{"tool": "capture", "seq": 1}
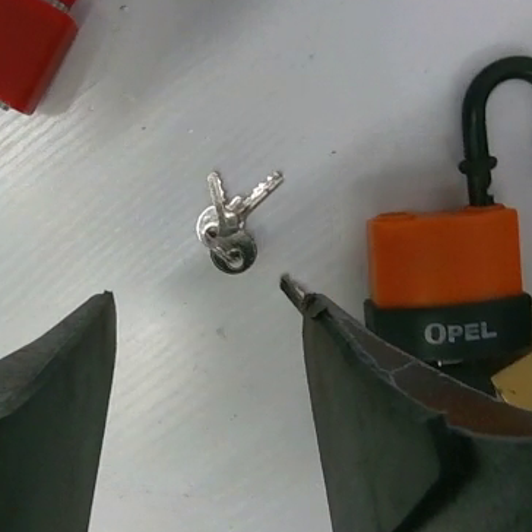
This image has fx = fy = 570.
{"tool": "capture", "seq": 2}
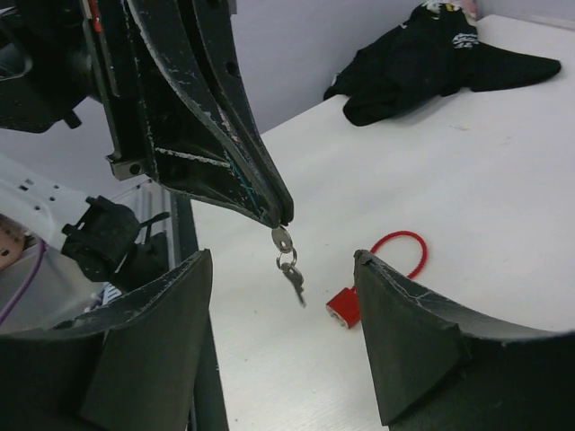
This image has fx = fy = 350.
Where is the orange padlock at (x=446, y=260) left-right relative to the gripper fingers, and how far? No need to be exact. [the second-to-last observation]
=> Right 7 cm
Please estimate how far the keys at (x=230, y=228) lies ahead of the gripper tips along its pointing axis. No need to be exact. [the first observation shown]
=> Approx. 4 cm
